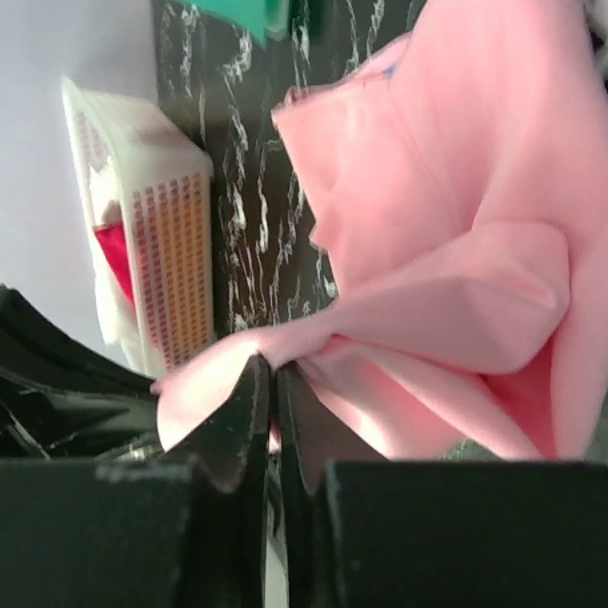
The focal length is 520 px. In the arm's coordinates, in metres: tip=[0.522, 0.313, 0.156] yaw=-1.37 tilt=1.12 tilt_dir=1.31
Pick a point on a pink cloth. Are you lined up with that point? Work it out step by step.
Pink cloth: pixel (470, 182)
Going straight down, the gripper lands at: (371, 331)
Gap right in the image ≈ -0.052 m, after correcting for the viewing angle (in raw pixels, the point is right of the landing spot)
Gap up in the image ≈ 0.024 m
Image right, in the arm's axes = (cos(yaw), sin(yaw)) = (cos(-1.37), sin(-1.37)) = (0.199, -0.980)
Image up, in the arm's axes = (-sin(yaw), cos(yaw)) = (0.980, 0.199)
Move = gap right × image right + gap up × image up = -0.052 × (0.199, -0.980) + 0.024 × (0.980, 0.199) = (0.013, 0.056) m
Target = tip + move = (0.522, 0.313) + (0.013, 0.056) = (0.535, 0.369) m
Length of the move = √(0.013² + 0.056²) = 0.057 m
Lined up (within 0.02 m)? 0.057 ≥ 0.02, so no
